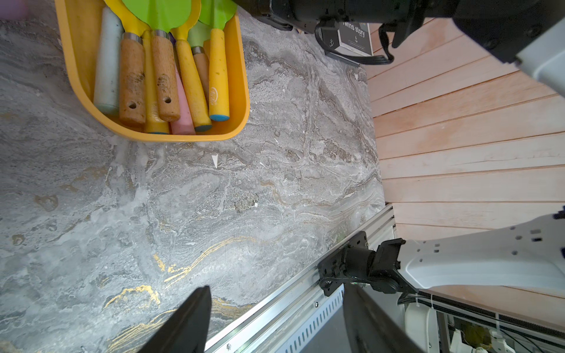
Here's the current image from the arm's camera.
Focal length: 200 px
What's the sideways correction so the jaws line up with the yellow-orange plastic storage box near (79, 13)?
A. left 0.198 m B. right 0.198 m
A

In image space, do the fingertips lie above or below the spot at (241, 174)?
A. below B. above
A

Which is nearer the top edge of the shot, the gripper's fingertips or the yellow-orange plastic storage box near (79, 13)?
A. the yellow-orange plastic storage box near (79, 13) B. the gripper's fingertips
A

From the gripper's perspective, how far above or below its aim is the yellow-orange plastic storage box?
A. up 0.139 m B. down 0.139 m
A

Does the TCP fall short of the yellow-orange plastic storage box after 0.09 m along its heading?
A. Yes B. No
A

